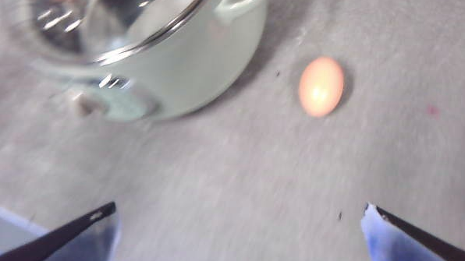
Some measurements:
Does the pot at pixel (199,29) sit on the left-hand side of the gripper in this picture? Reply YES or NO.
YES
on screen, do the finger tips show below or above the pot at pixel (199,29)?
In the picture, the finger tips are below the pot at pixel (199,29).
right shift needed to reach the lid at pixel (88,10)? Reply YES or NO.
NO
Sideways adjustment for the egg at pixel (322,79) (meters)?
Around 0.078 m to the right.
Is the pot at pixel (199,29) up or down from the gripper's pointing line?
In the end effector's frame, the vertical direction toward the pot at pixel (199,29) is up.
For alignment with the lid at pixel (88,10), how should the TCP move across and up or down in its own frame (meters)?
It's 0.181 m to the left and 0.068 m up in the gripper's frame.
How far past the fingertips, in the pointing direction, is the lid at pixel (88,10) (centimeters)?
Roughly 33.3 cm ahead of the tips.
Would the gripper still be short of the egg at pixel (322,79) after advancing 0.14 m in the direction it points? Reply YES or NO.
YES
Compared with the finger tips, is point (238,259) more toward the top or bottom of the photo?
Point (238,259) is closer to the bottom edge than the finger tips.
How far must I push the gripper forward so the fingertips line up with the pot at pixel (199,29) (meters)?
Looks like 0.186 m.
